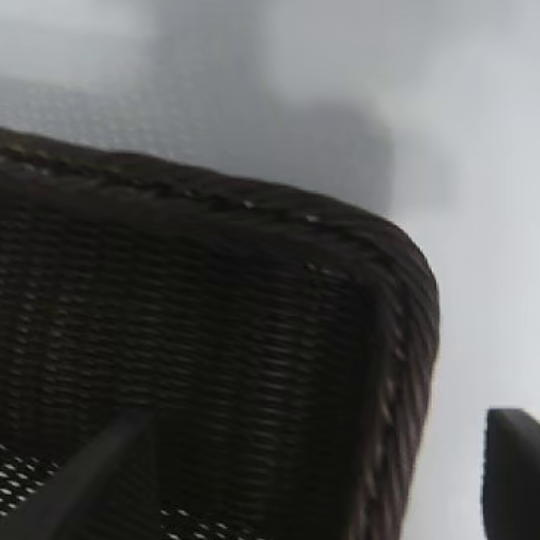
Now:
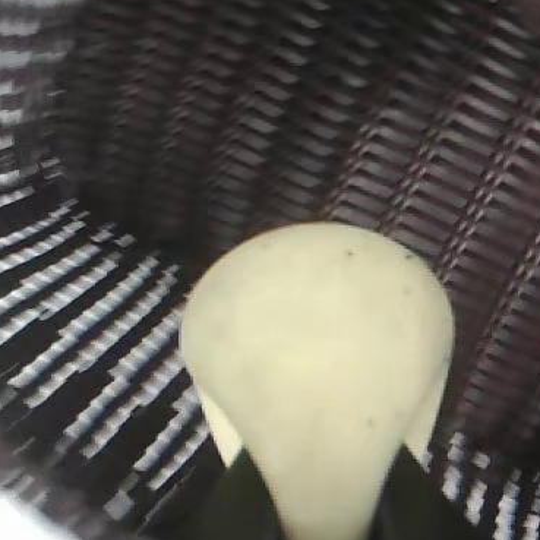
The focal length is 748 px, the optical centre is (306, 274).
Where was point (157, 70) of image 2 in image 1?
[0, 329]
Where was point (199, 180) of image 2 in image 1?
[37, 392]
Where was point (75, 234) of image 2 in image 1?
out of view
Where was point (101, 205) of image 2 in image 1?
out of view
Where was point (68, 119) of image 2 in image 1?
out of view
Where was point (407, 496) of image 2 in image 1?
on the gripper
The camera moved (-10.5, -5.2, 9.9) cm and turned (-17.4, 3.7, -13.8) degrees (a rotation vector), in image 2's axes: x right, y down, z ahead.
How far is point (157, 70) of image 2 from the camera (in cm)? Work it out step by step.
Match in image 1: (0, 329)
Lens distortion: small
With the camera's turn undone = (0, 329) rotated by (17.4, -3.7, 13.8) degrees = (-48, 11)
Parallax in x = -48 − 157 = -205 px
Pixels from centre = -48 − 306 = -354 px
Depth = (focal length × move right − pixels from centre × move ahead) / parallax = (748 × (-10.5) − (-354) × 9.9) / (-205) = (-7854 − (-3504.6)) / (-205) = -4349.4 / (-205) = 21.2 cm
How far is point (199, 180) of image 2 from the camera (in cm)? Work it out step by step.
Match in image 1: (37, 392)
Lens distortion: small
With the camera's turn undone = (37, 392) rotated by (17.4, -3.7, 13.8) degrees = (-16, 89)
Parallax in x = -16 − 199 = -215 px
Pixels from centre = -16 − 306 = -322 px
Depth = (focal length × move right − pixels from centre × move ahead) / parallax = (748 × (-10.5) − (-322) × 9.9) / (-215) = (-7854 − (-3187.8)) / (-215) = -4666.2 / (-215) = 21.7 cm
